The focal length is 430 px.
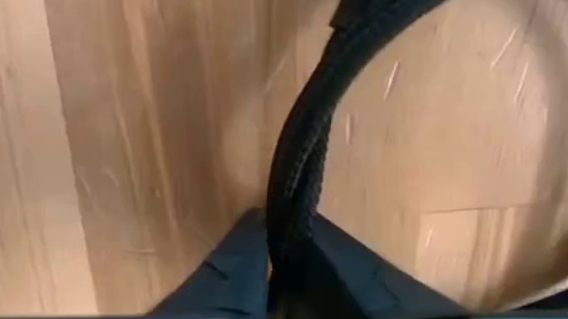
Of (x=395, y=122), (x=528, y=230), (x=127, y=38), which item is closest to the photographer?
(x=127, y=38)

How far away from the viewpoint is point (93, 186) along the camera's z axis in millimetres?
94

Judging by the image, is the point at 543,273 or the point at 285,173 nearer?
the point at 285,173

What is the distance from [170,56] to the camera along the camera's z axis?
0.088 metres

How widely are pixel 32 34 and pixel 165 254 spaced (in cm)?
5.8

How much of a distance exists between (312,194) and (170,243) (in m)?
0.038

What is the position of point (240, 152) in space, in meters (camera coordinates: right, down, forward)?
(-0.011, -0.002, 0.099)

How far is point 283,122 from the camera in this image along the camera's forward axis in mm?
99

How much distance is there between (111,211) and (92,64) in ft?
0.113

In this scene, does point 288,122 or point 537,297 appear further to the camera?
point 537,297

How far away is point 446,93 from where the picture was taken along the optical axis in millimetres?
105

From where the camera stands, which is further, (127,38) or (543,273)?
(543,273)

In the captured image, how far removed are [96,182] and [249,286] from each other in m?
0.049

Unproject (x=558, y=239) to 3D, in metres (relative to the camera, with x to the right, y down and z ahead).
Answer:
(0.078, 0.023, 0.129)

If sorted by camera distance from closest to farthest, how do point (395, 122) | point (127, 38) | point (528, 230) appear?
point (127, 38) → point (395, 122) → point (528, 230)

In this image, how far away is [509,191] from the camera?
0.120 meters

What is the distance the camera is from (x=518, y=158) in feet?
0.383

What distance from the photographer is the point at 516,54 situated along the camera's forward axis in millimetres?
106

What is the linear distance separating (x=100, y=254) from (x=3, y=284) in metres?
0.025

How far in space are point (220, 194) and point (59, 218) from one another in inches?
1.50

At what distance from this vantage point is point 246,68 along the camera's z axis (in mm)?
93

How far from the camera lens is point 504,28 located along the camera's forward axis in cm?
10.3

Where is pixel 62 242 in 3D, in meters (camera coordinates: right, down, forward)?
(-0.053, 0.020, 0.097)
